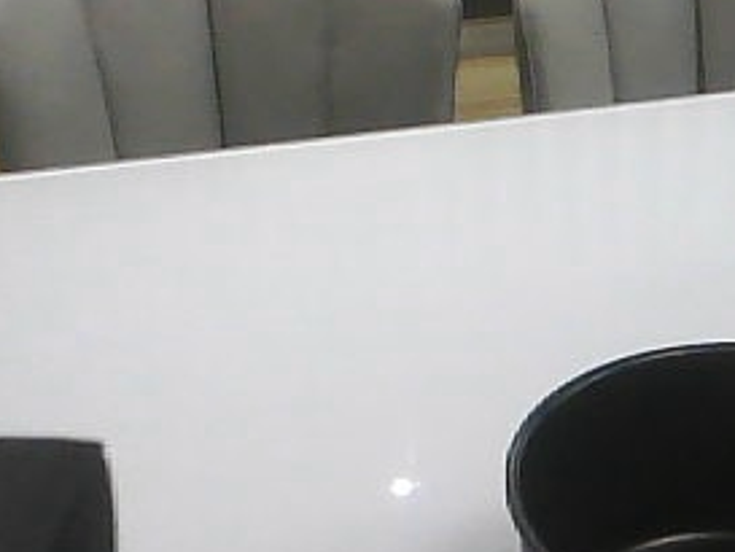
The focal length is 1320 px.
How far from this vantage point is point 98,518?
10.5cm

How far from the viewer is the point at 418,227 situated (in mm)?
821

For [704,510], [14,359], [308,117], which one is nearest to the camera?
[704,510]

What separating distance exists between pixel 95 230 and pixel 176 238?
0.184 feet

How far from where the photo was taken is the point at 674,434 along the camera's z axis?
0.50 metres

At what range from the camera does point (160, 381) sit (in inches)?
26.64

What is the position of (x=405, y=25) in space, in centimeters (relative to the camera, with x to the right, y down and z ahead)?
(3.9, -25.8, 135.0)

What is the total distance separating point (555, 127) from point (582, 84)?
1.466 ft

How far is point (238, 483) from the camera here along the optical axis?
23.23 inches

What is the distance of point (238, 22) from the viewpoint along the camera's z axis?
1.42 meters

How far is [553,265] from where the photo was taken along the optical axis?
761 millimetres

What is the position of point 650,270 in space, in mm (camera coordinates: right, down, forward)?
(162, -3, 749)

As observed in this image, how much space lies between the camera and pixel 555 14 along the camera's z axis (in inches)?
52.60

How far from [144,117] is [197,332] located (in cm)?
73.4

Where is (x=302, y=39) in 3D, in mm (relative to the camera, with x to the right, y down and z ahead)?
(-69, -253, 1409)

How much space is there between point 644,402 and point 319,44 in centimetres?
97.1

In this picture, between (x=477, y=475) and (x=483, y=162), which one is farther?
(x=483, y=162)

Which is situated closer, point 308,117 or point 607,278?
point 607,278

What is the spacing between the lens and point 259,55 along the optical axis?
1422 mm

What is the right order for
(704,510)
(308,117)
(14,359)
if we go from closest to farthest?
(704,510) < (14,359) < (308,117)

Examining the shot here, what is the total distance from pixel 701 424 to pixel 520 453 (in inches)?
3.77

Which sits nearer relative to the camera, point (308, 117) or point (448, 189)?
point (448, 189)

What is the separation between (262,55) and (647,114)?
563mm
